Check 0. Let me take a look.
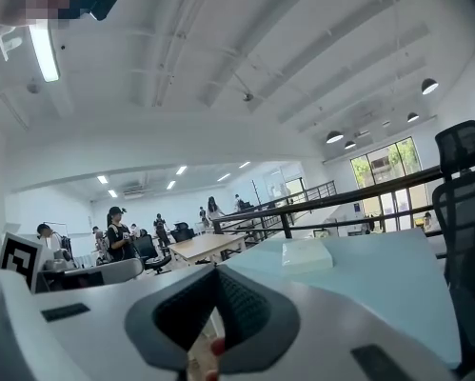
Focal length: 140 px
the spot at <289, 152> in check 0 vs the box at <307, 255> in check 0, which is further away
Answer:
The spot at <289, 152> in check 0.
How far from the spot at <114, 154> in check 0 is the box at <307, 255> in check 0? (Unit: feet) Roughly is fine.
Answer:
Around 9 ft.
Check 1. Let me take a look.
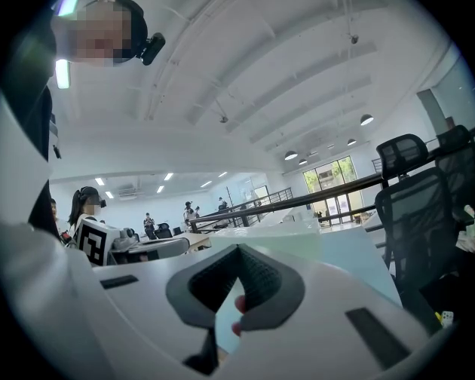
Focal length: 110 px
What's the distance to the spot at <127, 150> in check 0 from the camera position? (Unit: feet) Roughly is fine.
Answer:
Around 6 ft.
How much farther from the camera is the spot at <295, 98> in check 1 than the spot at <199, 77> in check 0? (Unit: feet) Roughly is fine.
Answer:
2 ft.
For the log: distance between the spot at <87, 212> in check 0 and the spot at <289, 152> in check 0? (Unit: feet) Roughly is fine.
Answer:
Around 29 ft.
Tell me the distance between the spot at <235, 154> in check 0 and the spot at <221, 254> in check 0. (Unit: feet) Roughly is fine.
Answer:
Around 8 ft.
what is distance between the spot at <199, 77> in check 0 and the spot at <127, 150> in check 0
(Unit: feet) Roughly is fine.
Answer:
Around 7 ft.
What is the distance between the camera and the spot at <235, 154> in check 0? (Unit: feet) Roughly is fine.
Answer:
Around 11 ft.
